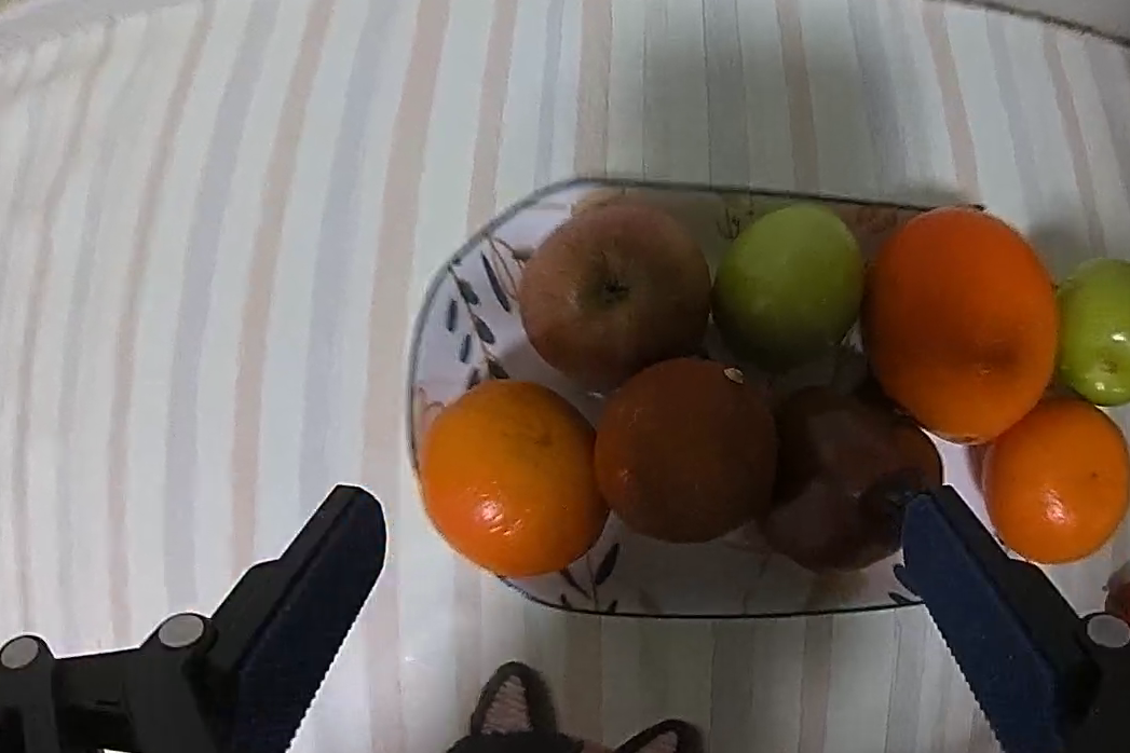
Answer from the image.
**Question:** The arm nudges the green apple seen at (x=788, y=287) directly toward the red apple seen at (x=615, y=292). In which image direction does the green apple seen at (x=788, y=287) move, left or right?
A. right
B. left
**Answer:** B. left

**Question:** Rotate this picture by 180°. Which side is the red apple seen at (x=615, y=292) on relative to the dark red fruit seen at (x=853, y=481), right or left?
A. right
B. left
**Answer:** A. right

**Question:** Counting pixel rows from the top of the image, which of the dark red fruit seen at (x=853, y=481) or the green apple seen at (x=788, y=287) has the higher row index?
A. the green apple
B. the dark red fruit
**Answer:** B. the dark red fruit

